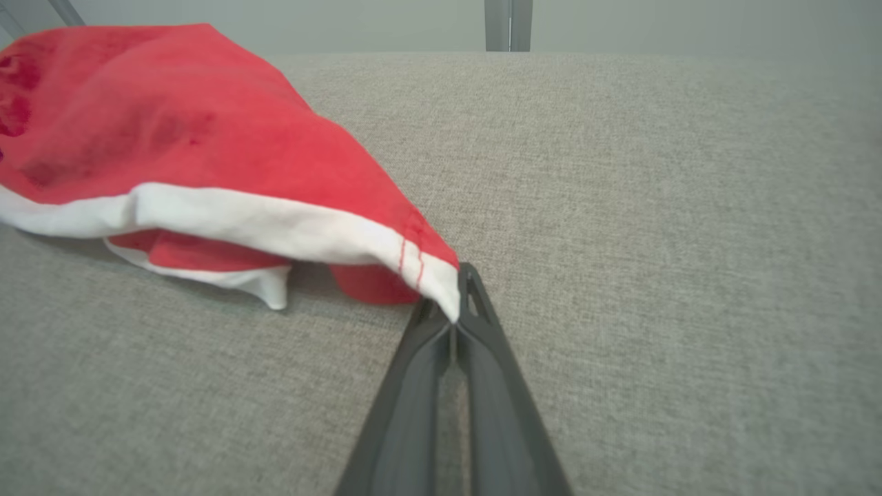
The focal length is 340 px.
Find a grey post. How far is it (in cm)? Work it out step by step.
Position in the image: (507, 24)
Opposite edges: (485, 26), (530, 26)
Size in the image = 530 − 485 = 45 px
Physical size ≈ 6.6 cm
Depth = focal length × physical size ÷ size in the image = 340 × 6.6 ÷ 45 = 49.9 cm
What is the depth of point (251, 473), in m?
0.08
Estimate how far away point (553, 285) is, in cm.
10.4
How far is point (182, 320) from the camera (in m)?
0.11
